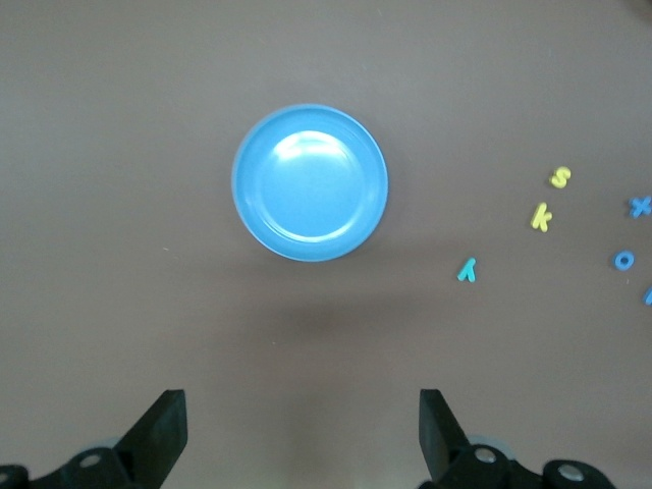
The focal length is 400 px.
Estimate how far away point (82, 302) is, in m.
0.566
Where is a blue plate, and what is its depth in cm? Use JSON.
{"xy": [309, 182], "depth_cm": 52.1}
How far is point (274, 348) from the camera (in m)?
0.574
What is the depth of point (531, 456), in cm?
60.3
